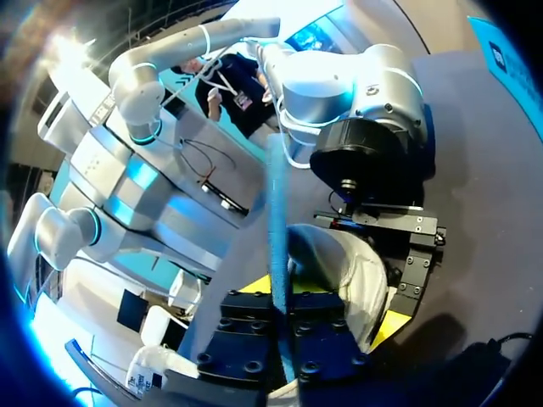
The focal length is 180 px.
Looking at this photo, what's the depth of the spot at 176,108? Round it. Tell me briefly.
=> 68 in.
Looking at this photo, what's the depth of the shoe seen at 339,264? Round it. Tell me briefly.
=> 4 in.
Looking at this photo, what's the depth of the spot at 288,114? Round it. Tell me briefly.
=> 11 in.
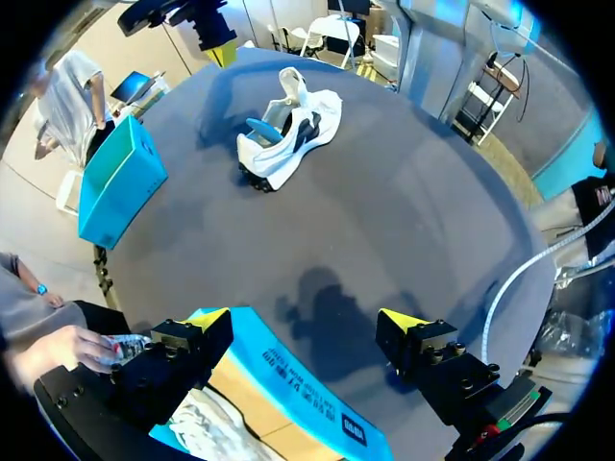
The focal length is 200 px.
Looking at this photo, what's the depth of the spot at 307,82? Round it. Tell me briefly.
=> 19 in.
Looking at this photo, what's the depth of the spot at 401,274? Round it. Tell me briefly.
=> 12 in.
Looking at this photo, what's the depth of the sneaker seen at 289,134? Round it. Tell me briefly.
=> 12 in.
